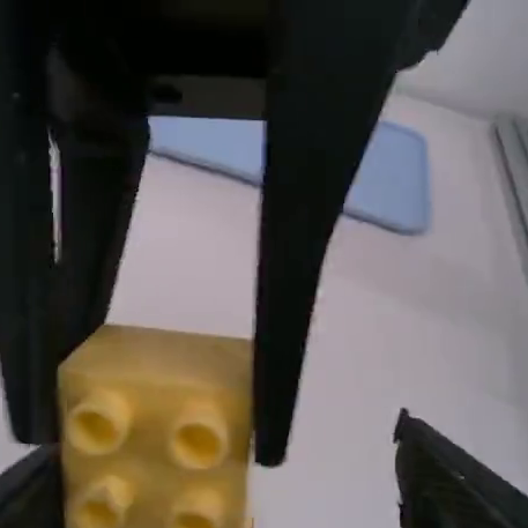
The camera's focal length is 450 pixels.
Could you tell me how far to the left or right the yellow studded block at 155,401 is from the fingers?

0.6 inches left.

